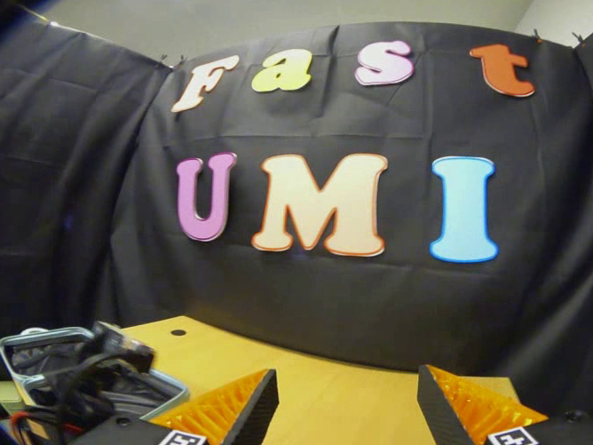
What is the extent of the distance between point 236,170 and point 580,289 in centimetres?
119.5

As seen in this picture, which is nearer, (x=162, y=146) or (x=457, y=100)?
(x=457, y=100)

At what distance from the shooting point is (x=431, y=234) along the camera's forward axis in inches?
27.92

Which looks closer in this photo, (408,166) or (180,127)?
(408,166)

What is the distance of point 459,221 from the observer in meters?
0.68

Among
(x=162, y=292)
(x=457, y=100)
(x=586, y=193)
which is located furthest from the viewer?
(x=162, y=292)

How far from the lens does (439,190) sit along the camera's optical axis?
2.353ft

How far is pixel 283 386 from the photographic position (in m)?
0.60

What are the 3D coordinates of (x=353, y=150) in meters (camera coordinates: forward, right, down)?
(0.823, 0.164, -0.248)

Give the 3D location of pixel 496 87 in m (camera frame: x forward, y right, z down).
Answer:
(0.664, 0.612, -0.530)

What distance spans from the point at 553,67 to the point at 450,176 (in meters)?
0.70

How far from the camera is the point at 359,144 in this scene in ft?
2.70

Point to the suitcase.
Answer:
[50,345]

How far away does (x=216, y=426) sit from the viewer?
0.08m

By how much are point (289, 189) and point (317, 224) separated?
0.15 m

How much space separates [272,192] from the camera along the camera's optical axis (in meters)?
0.88

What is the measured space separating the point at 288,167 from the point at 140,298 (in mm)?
899

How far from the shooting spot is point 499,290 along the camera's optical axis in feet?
2.00
